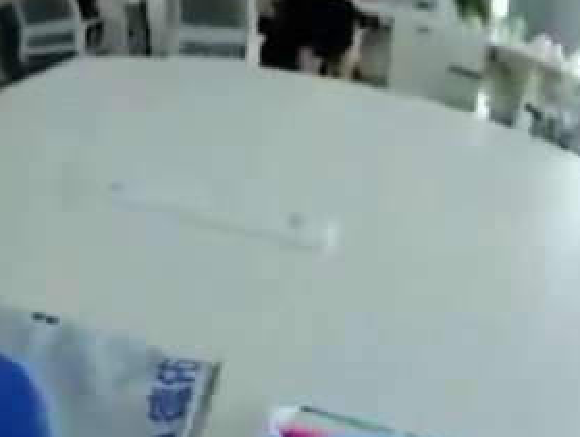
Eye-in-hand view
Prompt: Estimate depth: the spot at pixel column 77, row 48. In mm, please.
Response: 2453 mm

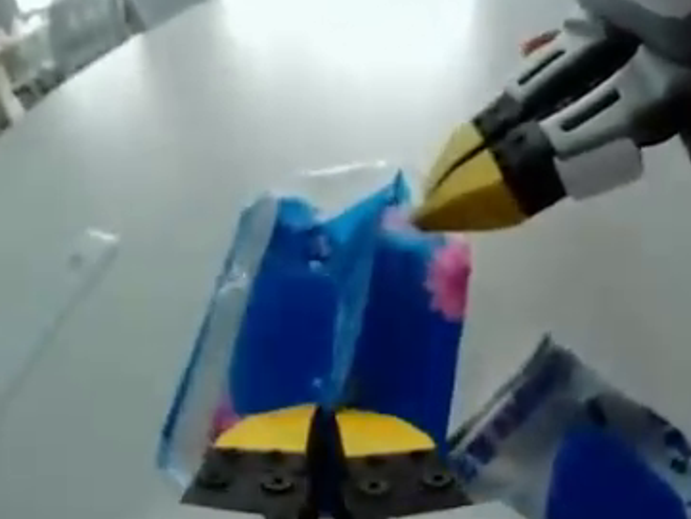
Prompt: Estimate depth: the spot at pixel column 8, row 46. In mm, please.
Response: 1832 mm

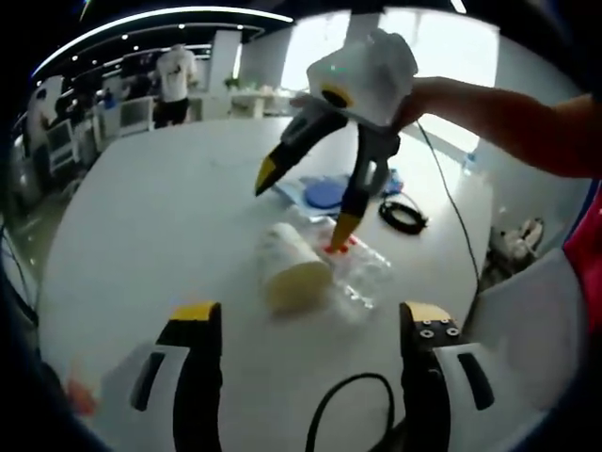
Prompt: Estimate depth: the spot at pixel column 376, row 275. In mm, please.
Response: 220 mm

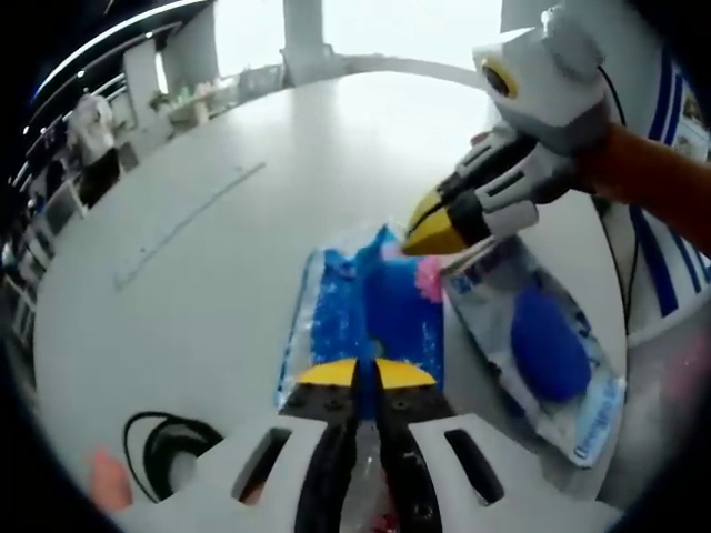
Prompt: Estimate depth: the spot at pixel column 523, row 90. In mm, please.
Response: 74 mm

